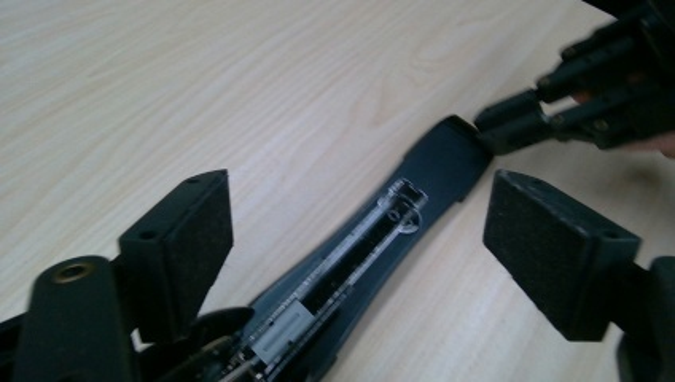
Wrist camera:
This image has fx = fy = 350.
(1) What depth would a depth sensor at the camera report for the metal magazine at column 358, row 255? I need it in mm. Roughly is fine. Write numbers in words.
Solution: one hundred eighty-two millimetres
